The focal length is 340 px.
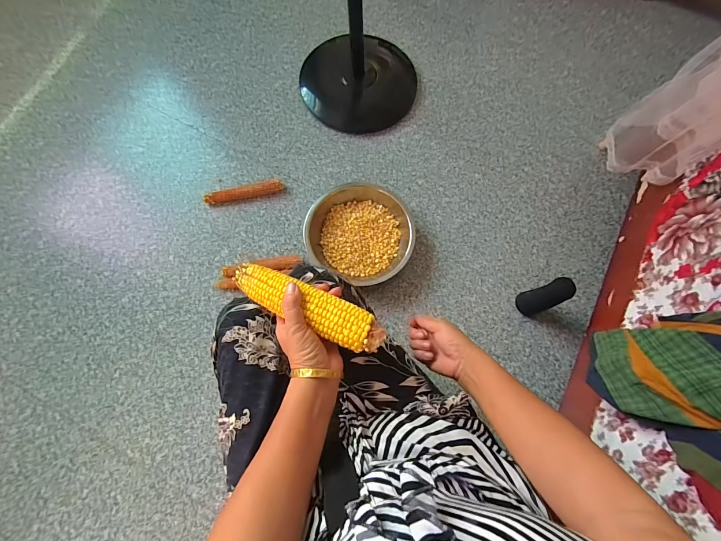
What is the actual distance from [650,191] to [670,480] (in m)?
0.607

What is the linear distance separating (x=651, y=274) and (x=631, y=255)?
0.361 feet

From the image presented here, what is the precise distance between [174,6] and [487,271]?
1.405 meters

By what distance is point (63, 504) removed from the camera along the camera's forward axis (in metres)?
0.743

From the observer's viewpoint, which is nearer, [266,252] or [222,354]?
[222,354]

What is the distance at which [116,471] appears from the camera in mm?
761

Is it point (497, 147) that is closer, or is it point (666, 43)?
point (497, 147)

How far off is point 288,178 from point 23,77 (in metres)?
0.972

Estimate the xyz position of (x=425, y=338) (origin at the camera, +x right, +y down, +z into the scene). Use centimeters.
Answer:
(9.7, 10.1, 50.2)

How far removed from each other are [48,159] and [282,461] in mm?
1231

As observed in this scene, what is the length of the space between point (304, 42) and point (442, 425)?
1248 millimetres

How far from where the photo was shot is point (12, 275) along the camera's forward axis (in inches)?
35.28

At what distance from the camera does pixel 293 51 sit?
1.131 meters

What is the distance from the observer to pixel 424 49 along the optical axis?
1.140m

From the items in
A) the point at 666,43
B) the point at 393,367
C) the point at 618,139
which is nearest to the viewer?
the point at 393,367

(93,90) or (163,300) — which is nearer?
(163,300)

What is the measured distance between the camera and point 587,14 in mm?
1218

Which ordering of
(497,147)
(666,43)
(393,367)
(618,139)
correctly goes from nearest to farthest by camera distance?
(393,367), (618,139), (497,147), (666,43)

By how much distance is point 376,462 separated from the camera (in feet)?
1.112

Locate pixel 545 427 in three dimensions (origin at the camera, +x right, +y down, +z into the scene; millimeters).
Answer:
(195, 165, 355)

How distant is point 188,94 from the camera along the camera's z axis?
108.0cm

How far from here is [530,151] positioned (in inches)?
41.02

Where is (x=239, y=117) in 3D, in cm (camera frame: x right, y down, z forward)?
(-38.0, -48.0, 105.7)
